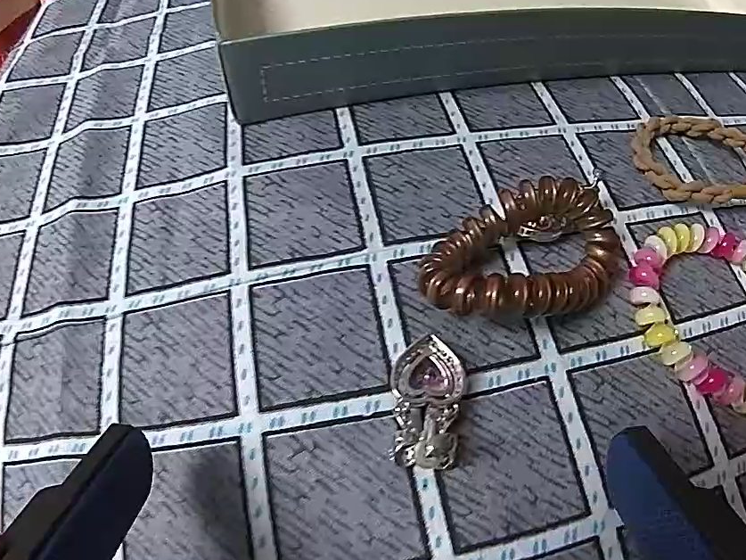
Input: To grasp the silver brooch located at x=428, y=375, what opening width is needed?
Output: It's about 0.6 inches across.
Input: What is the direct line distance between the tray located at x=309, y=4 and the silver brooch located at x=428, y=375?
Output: Estimated: 7.2 inches.
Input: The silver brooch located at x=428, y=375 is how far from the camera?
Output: It's about 5.2 inches away.
